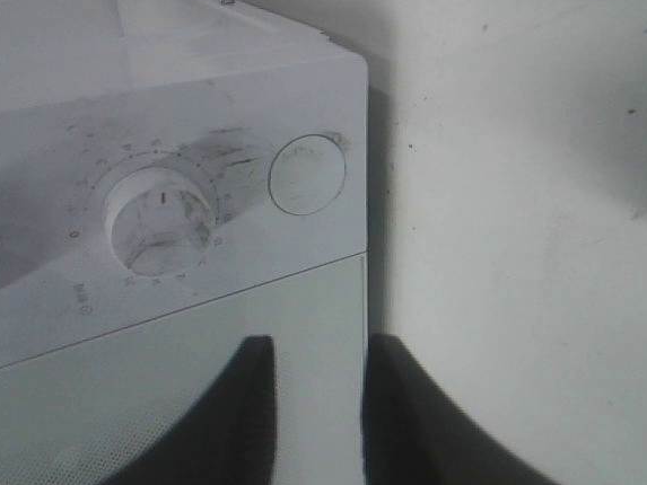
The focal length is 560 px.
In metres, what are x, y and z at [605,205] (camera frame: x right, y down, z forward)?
(0.080, -0.010, 0.161)

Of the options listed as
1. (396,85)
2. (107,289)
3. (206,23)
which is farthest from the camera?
(206,23)

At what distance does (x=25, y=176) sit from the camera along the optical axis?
0.184m

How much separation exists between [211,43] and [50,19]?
131mm

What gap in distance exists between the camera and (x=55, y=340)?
21.5 centimetres

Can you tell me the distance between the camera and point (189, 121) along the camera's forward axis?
200mm

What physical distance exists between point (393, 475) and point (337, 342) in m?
0.196

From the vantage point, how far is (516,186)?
0.191 metres

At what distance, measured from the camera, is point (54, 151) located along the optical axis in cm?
18.5

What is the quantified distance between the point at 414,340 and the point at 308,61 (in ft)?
0.479

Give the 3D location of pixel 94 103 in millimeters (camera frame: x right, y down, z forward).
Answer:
(-75, -46, 184)

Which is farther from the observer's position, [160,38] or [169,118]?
[160,38]

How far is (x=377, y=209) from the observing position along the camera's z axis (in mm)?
284

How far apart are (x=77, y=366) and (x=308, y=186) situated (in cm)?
11.7

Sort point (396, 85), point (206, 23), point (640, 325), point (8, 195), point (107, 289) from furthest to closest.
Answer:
point (206, 23) → point (396, 85) → point (107, 289) → point (8, 195) → point (640, 325)

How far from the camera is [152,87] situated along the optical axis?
0.190 m

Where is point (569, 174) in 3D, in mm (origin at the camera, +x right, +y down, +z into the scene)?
(73, -20, 170)

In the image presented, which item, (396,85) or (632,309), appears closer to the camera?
(632,309)

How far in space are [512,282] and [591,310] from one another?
0.110 ft

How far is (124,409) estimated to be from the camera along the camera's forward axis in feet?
0.807

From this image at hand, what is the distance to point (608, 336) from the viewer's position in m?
0.172

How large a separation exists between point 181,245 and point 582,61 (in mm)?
140

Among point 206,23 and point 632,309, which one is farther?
point 206,23
